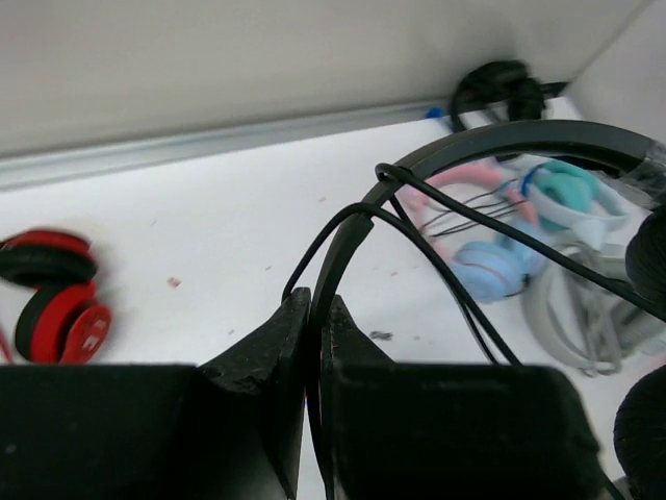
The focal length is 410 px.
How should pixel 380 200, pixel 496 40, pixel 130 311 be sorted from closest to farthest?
pixel 380 200 < pixel 130 311 < pixel 496 40

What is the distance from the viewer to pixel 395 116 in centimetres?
68.3

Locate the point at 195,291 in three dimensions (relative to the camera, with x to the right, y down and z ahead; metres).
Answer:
(-0.168, 0.046, 0.496)

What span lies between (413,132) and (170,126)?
37.5 cm

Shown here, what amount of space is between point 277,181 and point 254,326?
0.684 ft

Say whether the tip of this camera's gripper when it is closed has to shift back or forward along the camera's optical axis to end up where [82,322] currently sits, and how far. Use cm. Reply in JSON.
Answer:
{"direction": "forward", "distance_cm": 23.9}

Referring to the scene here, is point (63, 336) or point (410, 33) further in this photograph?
point (410, 33)

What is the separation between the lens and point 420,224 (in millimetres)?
581

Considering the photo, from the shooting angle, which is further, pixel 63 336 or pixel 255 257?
pixel 255 257

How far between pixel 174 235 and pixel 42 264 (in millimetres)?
152

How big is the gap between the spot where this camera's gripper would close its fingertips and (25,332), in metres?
0.35

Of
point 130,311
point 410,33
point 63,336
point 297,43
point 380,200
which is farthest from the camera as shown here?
point 410,33

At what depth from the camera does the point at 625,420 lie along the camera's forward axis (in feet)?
0.49

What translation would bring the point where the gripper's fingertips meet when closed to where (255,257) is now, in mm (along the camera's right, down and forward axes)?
(-94, -11, 380)

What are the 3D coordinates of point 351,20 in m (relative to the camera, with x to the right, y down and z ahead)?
(0.023, -0.291, 0.506)

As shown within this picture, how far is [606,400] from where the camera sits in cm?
55.7

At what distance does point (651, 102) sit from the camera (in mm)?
683

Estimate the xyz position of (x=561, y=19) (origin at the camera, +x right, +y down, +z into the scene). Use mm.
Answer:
(358, -367, 634)

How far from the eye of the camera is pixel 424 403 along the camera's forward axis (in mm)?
32

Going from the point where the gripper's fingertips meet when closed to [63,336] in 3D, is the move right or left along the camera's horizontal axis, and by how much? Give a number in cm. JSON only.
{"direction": "left", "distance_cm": 24.9}

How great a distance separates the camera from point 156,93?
509mm

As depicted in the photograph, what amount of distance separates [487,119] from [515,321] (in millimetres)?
363

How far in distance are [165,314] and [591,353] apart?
1.812ft

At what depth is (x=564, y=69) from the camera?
2.515 ft

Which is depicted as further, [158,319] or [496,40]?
[496,40]

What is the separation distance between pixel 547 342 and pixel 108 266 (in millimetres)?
576

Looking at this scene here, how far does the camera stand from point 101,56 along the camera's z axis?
0.44 meters
